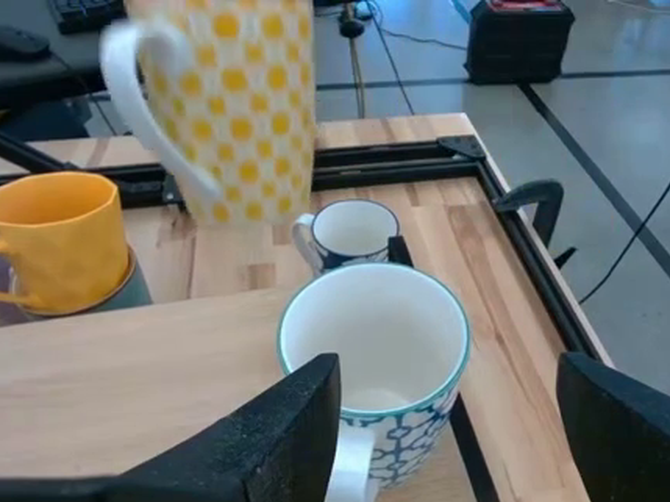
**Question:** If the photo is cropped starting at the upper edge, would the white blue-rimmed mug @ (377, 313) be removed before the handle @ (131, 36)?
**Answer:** no

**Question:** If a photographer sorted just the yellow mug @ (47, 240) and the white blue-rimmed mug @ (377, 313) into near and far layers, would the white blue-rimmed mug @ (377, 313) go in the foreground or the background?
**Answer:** the foreground

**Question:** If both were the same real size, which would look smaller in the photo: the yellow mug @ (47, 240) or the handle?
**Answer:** the yellow mug

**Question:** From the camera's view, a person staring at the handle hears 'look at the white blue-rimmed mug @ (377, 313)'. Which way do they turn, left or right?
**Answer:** right

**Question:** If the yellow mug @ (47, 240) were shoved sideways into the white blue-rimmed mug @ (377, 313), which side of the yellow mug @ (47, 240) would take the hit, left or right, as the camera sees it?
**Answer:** right

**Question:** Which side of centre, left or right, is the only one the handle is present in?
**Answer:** left

